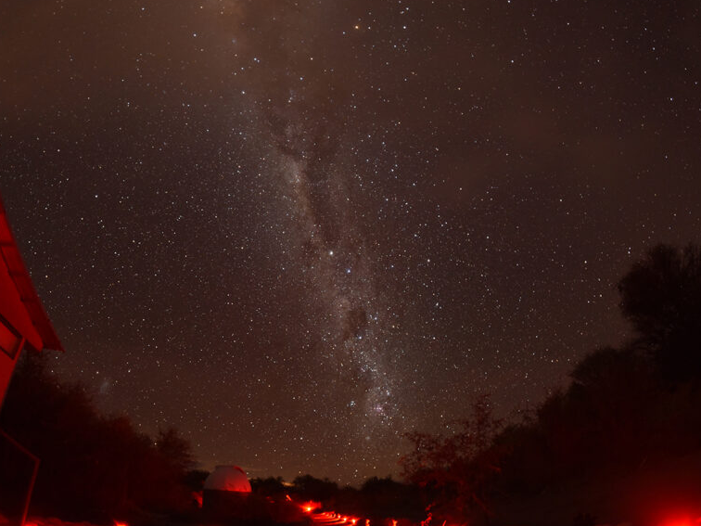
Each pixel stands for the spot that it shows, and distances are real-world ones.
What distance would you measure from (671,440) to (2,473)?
15.3 m

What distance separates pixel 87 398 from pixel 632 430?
16.0 meters

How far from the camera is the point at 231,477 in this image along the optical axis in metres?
31.1

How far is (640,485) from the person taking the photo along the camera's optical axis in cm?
1259

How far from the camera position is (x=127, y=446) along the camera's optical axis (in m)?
22.6

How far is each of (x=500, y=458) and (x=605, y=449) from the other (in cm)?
332

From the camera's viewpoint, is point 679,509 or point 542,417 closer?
point 679,509

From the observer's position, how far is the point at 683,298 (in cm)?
2136

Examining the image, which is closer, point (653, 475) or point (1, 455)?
point (653, 475)

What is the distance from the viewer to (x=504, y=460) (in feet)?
58.0

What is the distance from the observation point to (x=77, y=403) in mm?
19875

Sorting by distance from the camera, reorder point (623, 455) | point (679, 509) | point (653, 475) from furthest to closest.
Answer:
point (623, 455), point (653, 475), point (679, 509)

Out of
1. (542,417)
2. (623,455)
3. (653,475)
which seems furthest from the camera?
(542,417)

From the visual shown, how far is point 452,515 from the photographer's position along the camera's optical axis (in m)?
14.2

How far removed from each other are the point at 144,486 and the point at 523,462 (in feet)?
44.6

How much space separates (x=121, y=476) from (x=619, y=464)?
49.3 ft

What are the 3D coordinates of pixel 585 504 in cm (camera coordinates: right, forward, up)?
(472, 1341, -487)

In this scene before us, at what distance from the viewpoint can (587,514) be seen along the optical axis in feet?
37.7

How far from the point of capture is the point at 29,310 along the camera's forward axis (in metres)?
13.6

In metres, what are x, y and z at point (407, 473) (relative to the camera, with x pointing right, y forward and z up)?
(1.24, 14.45, -4.68)

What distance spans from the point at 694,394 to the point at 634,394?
136 centimetres

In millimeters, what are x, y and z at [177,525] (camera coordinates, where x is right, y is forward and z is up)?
(-6098, 22263, -9203)
